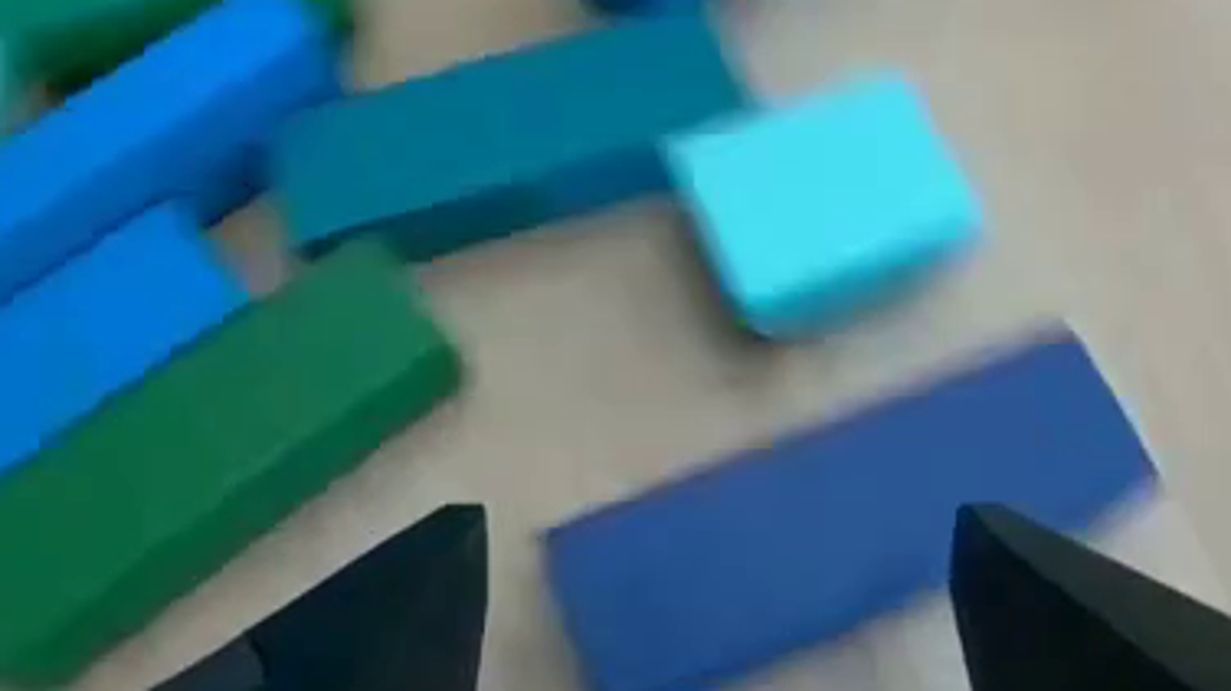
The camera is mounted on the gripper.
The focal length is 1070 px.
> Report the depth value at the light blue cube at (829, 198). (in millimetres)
The depth is 145 mm.
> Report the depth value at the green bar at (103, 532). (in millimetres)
The depth is 136 mm.
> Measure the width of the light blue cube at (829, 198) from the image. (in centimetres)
It's about 3.7 cm across.
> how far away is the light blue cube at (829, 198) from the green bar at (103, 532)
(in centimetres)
approx 10.5 cm
